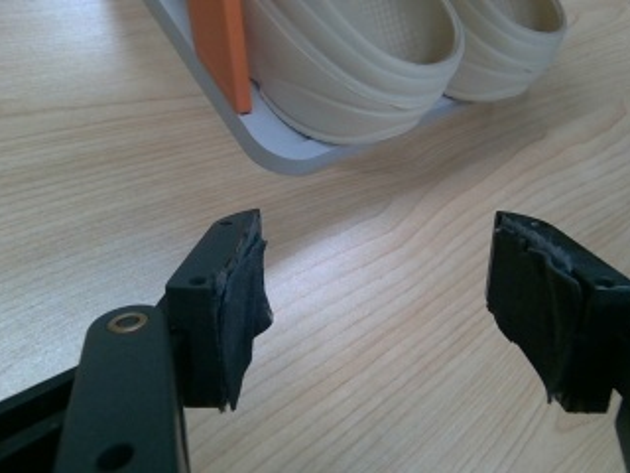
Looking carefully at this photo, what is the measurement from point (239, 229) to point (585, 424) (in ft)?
0.65

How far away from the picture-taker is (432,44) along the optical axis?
0.631 feet

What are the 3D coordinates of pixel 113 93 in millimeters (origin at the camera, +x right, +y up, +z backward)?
(-85, 60, -184)

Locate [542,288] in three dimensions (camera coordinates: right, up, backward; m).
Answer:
(0.044, -0.010, -0.081)

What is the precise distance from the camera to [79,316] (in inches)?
5.60

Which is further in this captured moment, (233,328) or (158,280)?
(158,280)

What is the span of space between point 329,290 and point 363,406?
4.7 cm

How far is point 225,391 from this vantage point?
0.253ft

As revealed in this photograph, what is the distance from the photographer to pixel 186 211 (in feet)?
0.56

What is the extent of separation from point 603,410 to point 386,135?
142mm

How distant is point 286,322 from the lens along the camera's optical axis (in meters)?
0.17

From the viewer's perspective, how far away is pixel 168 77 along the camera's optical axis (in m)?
0.20

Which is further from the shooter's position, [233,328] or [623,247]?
[623,247]

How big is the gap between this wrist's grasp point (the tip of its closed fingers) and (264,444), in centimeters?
8.2

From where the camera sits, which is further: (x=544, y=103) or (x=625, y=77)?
(x=625, y=77)

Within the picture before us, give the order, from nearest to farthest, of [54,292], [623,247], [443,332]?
1. [54,292]
2. [443,332]
3. [623,247]

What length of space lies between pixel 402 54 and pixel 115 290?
158 millimetres

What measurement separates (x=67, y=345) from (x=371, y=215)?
131 millimetres

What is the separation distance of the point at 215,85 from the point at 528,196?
0.19 meters

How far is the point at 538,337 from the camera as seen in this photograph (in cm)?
8.3

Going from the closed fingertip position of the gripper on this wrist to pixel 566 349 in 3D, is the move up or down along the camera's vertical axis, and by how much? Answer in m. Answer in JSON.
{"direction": "down", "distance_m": 0.018}

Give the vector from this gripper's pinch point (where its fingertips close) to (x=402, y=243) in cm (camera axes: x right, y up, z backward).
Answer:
(2.7, -0.1, -9.2)

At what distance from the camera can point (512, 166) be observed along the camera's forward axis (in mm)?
261

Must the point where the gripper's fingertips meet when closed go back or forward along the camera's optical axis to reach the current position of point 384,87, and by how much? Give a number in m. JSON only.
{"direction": "forward", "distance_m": 0.055}

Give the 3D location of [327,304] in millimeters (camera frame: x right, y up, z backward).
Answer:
(5, -28, -175)

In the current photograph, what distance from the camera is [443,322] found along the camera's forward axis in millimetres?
192

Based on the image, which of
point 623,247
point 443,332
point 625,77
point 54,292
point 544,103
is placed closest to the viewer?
point 54,292
